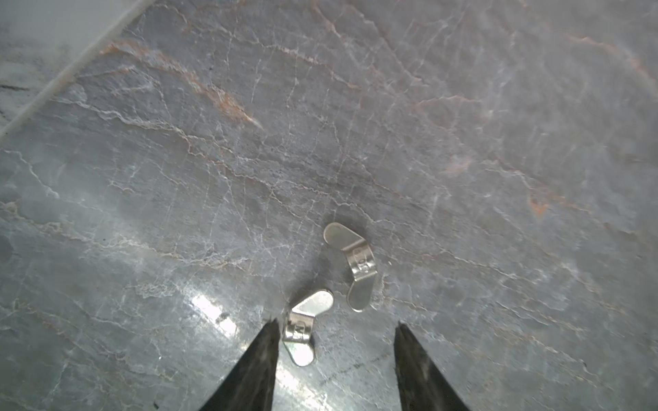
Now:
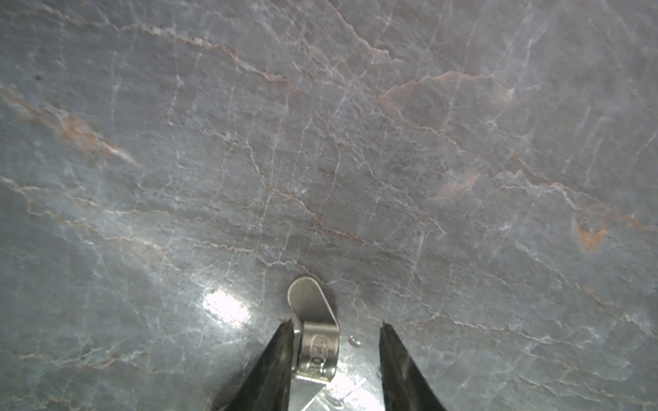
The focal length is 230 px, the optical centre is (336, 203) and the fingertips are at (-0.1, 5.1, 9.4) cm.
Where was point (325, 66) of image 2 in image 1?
[384, 84]
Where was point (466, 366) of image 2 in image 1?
[461, 290]
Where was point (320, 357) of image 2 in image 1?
[363, 259]
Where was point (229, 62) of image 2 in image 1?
[327, 74]
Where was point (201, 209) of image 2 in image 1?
[300, 163]
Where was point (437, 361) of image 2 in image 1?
[443, 284]
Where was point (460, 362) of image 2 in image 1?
[458, 286]
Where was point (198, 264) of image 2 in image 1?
[293, 199]
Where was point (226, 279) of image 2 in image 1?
[310, 212]
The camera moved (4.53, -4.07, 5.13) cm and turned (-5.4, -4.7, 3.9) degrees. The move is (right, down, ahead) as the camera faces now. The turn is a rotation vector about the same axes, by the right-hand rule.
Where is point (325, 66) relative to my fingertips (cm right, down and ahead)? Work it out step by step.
Match in image 1: (384, 84)
Lens distortion: small
With the camera's turn undone = (384, 84) rotated by (5.4, 4.7, -3.9) degrees = (398, 48)
Parallax in x = 398 − 325 = 73 px
Pixels from centre = 398 − 336 = 62 px
Depth = (focal length × move right − pixels from centre × move ahead) / parallax = (230 × 4.53 − 62 × 5.13) / 73 = (1041.9 − 318.06) / 73 = 723.84 / 73 = 9.9 cm
Right of the camera ≈ -0.5 cm
Down from the camera ≈ -5.5 cm
Offset = (right, down, depth) − fingertips = (-0.5, -5.5, 9.9) − (-0.1, 5.1, 9.4) = (-0.4, -10.6, 0.5) cm
Between the fingers? no
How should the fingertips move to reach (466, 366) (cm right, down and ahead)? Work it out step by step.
Match in image 1: (461, 290)
Lens distortion: small
With the camera's turn undone = (461, 290) rotated by (5.4, 4.7, -3.9) degrees = (488, 260)
Parallax in y = 260 − 366 = -106 px
Pixels from centre = 260 − 203 = 57 px
Depth = (focal length × move down − pixels from centre × move ahead) / parallax = (230 × (-4.07) − 57 × 5.13) / (-106) = (-936.1 − 292.41) / (-106) = -1228.51 / (-106) = 11.6 cm
Right of the camera ≈ 6.5 cm
Down from the camera ≈ 7.8 cm
Offset = (right, down, depth) − fingertips = (6.5, 7.8, 11.6) − (-0.1, 5.1, 9.4) = (6.6, 2.7, 2.2) cm
Between the fingers? no
